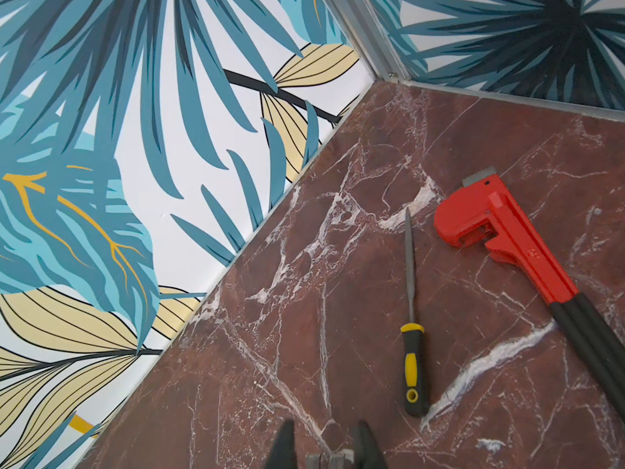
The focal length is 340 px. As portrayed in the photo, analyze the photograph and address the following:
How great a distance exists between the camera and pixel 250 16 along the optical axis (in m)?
0.417

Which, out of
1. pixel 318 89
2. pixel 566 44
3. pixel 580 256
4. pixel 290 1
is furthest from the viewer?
pixel 318 89

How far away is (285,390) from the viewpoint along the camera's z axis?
0.321 m

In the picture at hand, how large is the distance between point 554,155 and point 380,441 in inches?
9.65

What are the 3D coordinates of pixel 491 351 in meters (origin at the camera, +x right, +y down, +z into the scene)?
(0.123, 0.075, 0.224)

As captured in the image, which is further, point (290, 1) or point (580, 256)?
point (290, 1)

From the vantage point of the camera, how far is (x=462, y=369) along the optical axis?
23.0 cm

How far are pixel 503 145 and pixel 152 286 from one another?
0.469 meters

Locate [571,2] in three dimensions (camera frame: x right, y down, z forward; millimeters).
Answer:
(194, -161, 249)

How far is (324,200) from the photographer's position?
1.383 feet

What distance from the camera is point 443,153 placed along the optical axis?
0.334 m

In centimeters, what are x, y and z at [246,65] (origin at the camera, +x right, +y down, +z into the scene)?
(-8.3, -20.0, 43.7)

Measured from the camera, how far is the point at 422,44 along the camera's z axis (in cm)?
42.3

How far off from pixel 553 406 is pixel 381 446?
11.5cm

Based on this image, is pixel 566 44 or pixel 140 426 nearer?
pixel 566 44

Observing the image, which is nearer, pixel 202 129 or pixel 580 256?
pixel 580 256

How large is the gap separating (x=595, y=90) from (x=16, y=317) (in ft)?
2.208

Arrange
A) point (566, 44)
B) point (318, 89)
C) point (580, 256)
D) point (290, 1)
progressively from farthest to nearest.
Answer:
point (318, 89) → point (290, 1) → point (566, 44) → point (580, 256)

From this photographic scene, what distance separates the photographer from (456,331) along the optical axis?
0.802 ft

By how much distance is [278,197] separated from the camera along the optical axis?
0.526m

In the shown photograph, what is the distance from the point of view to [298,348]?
33.6 centimetres

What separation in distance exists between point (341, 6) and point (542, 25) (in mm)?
241

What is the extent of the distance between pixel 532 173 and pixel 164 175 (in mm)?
409
